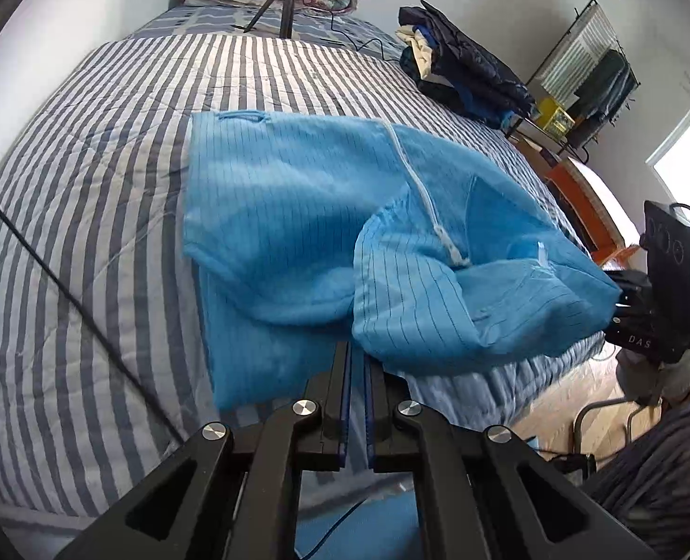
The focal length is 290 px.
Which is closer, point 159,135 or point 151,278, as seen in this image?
point 151,278

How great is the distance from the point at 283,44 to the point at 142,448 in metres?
0.672

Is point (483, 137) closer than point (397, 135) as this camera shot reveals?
No

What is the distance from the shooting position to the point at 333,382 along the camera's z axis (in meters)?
0.089

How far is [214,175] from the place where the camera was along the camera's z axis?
16.4 centimetres

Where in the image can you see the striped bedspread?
(89, 169)

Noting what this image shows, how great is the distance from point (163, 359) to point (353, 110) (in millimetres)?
377

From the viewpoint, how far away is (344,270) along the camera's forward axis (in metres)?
0.165

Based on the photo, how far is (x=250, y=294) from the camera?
0.149m

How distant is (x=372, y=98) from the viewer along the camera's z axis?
0.413 m

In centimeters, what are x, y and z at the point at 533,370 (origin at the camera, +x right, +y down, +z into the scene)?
(17.7, 8.6, 22.6)

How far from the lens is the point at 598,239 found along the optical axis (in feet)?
4.268

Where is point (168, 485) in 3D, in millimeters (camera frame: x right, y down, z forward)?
(-41, 47, 46)

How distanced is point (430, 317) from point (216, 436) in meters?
0.077

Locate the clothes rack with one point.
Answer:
[587, 88]

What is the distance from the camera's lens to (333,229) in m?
0.168

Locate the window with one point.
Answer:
(689, 169)

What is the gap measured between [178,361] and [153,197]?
0.431 feet

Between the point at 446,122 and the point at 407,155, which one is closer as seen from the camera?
the point at 407,155

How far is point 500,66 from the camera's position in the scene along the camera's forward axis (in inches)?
17.73

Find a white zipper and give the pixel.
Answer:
(426,202)
